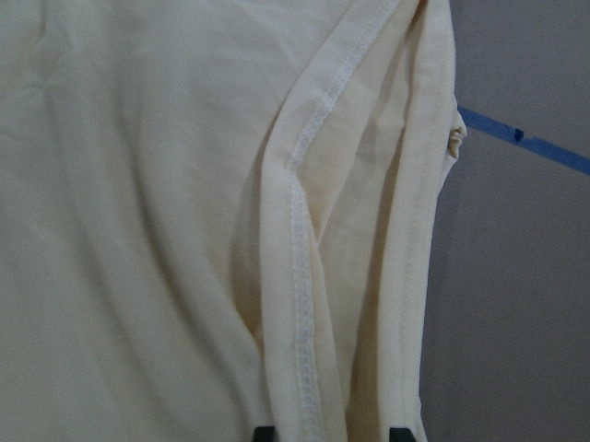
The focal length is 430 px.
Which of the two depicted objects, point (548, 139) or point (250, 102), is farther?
point (548, 139)

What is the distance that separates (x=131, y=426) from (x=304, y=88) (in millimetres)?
161

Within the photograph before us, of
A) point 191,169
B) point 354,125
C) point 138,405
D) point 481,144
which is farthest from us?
point 481,144

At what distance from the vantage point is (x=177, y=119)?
0.621 ft

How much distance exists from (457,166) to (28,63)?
0.701 feet

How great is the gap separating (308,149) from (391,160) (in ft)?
0.145

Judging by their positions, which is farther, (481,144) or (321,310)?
(481,144)

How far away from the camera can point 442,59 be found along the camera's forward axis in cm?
22.2

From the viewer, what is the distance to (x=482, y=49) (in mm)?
250

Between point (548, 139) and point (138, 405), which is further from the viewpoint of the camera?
point (548, 139)

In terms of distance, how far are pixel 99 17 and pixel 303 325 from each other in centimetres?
17.5

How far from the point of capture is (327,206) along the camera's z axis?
0.195m

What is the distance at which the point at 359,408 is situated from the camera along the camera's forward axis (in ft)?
0.587

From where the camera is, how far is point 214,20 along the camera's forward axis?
0.684 feet

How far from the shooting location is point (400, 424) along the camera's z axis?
6.63 inches

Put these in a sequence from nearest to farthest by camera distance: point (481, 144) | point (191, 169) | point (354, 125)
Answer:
1. point (191, 169)
2. point (354, 125)
3. point (481, 144)

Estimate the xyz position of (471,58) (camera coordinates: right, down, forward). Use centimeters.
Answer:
(10.1, -9.3, 24.6)

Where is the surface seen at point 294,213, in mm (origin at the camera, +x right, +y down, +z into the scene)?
(-1, -3, 182)

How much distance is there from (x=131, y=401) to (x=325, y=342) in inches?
3.03

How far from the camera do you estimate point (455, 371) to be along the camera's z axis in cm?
19.4

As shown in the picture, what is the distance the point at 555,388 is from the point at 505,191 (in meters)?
0.098

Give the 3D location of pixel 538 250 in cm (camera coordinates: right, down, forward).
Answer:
(12.5, 1.6, 22.0)

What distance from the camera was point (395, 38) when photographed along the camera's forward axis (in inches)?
8.88
